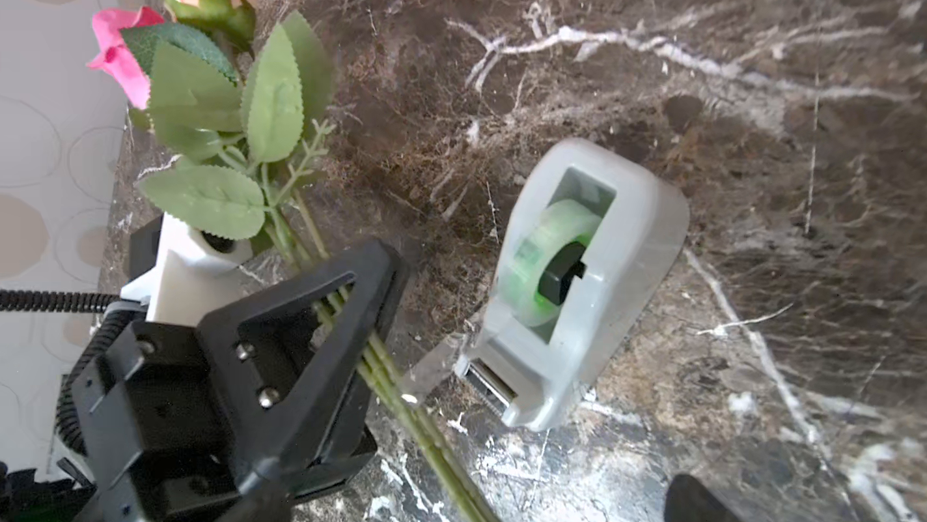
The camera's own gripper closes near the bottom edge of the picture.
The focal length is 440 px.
Q: Along the tool's pointing axis, how far past the tip is the greenish roll at (566, 223)? Reply in plain English.
A: The greenish roll at (566, 223) is 87 millimetres ahead.
Q: Tell me the sideways offset of the greenish roll at (566, 223) relative to the end effector. Reply in plain English.
A: Close to 32 millimetres to the right.
Q: Using the camera on my hand, how far up or down is the greenish roll at (566, 223) from where I point? Reply in plain English.
A: I'd say 24 millimetres up.
